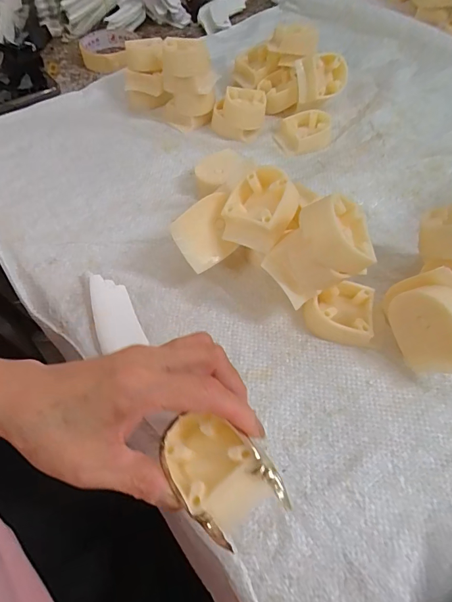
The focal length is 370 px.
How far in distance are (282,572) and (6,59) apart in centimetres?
66.4

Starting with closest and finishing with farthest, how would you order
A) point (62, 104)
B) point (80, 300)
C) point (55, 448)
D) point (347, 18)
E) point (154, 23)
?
point (55, 448), point (80, 300), point (62, 104), point (347, 18), point (154, 23)

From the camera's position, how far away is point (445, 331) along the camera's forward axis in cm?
25.3

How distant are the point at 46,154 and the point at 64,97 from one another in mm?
125

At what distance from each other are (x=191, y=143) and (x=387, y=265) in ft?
0.830

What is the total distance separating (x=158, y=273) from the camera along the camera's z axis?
33.3 cm

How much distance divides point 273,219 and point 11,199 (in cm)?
28.2

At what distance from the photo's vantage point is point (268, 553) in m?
0.219

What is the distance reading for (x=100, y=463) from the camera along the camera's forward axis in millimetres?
184

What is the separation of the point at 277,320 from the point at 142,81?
349mm

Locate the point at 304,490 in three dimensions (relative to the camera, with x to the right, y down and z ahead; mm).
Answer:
(49, 120, 237)

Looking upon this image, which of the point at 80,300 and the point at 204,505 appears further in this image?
the point at 80,300

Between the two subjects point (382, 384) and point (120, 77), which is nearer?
point (382, 384)

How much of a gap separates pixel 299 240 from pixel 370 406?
5.04 inches

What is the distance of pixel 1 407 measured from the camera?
18.8 centimetres

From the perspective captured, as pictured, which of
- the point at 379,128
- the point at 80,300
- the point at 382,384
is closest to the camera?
the point at 382,384

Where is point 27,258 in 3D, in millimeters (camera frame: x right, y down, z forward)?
(-184, -39, 345)

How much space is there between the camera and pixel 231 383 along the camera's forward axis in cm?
20.8

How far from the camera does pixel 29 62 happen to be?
1.700 ft

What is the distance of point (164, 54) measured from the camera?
435 millimetres

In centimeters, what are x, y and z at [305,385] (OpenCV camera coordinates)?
(5.8, 6.2, 27.6)

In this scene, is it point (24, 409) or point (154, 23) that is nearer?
point (24, 409)

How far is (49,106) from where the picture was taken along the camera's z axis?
18.41 inches
